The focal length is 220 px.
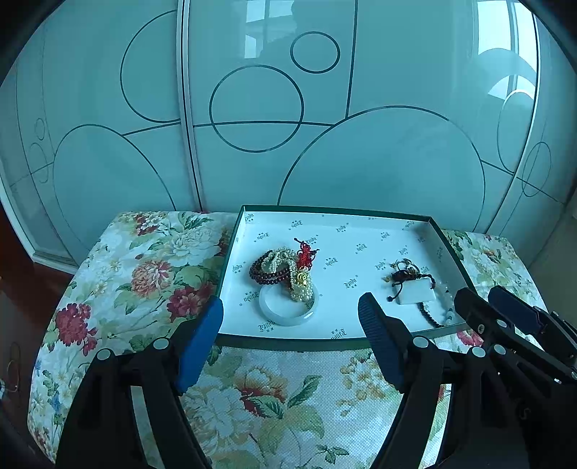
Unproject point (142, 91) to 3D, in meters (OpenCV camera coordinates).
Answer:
(-0.262, -0.265, 0.254)

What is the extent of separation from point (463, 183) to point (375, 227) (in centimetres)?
24.5

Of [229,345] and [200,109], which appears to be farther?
[200,109]

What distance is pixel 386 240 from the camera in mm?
343

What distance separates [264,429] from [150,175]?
1.518ft

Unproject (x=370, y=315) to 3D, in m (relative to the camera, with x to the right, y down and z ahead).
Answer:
(0.039, 0.036, 0.099)

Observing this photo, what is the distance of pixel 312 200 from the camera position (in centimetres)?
40.8

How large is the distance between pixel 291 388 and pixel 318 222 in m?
0.249

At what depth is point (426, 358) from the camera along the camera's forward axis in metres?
0.062

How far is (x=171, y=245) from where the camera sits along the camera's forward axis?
31.6cm

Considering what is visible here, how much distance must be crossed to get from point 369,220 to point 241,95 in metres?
0.289

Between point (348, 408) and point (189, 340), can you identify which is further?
point (348, 408)

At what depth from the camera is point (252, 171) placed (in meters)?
0.374

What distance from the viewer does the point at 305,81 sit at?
0.267 m

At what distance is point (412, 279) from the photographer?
0.885 ft

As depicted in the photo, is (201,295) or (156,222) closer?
(201,295)

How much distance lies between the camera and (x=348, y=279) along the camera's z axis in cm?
28.1

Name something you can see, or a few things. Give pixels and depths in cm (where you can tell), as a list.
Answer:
- pearl strand (301, 293)
- shallow green-rimmed white box (284, 343): 19.0 cm
- black bead string (428, 315)
- red knot tassel (305, 255): 27.9 cm
- pale jade bangle (269, 311)
